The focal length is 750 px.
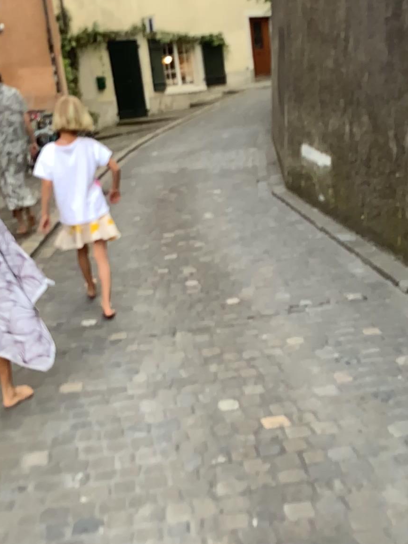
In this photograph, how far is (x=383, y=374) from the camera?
3.29 meters

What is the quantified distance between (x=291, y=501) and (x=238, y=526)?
8.3 inches

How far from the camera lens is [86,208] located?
4278 millimetres

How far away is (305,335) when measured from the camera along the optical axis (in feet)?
12.5

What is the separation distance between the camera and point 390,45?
471 cm

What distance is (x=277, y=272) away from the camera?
490 cm

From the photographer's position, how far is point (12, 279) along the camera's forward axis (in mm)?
3077

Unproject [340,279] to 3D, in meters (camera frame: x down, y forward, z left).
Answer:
(0.05, 4.66, -0.86)

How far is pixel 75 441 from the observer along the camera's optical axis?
2.93m

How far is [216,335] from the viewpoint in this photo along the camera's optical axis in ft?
12.9

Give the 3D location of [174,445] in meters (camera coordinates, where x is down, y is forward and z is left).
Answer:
(0.66, 2.85, 0.11)

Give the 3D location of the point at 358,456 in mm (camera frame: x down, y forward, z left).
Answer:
(657, 2653, -552)

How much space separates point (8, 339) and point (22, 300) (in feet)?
0.57

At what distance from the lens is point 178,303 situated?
4.47 meters
